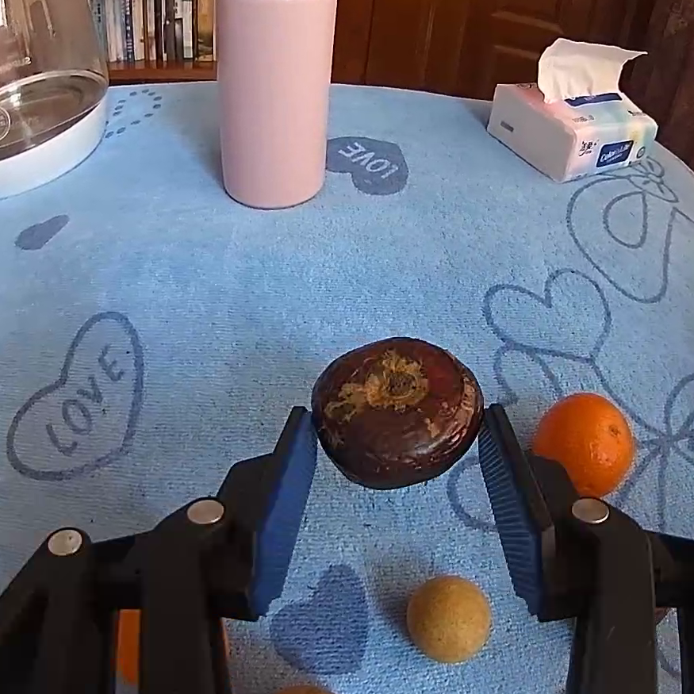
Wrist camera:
> Imagine someone sliding the dark brown mangosteen over to the small orange @ column 585, row 442. Right or left, in the image?
Right
> Would the gripper, opening to 2 in, be wide enough for the dark brown mangosteen? (yes/no)
Yes
